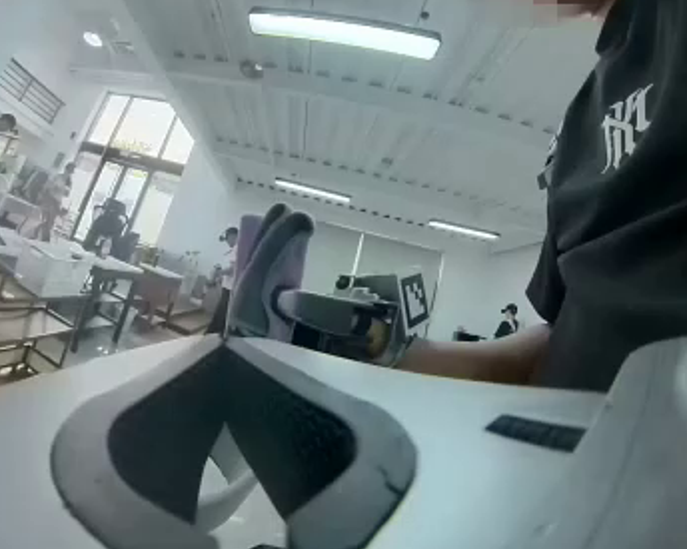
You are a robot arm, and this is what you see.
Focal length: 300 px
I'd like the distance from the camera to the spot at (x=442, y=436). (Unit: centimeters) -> 7 cm.
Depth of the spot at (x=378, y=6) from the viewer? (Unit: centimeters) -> 146 cm.
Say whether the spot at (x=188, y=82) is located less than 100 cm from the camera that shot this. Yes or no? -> No.
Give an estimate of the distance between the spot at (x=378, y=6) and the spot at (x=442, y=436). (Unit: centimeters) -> 216 cm.
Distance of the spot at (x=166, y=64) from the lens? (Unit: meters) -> 1.91 m.
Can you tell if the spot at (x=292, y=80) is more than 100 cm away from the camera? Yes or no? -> Yes.
